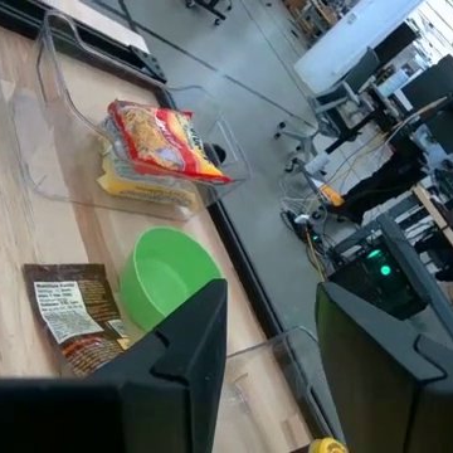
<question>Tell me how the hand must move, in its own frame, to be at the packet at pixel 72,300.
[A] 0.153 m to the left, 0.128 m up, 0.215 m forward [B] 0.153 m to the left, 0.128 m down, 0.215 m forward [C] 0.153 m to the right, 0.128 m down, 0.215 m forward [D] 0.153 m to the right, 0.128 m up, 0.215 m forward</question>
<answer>B</answer>
